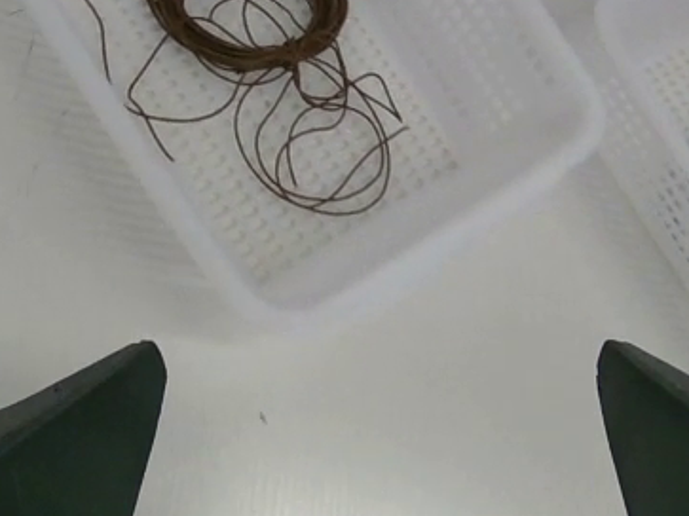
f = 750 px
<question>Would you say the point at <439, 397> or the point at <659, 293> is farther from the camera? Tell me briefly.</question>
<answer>That's the point at <659, 293>.</answer>
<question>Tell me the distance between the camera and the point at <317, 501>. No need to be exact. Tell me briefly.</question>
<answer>Approximately 43 cm.</answer>
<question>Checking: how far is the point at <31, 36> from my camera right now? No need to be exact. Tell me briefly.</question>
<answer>47 cm.</answer>
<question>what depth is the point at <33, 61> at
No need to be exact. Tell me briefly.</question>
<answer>Roughly 46 cm from the viewpoint.</answer>
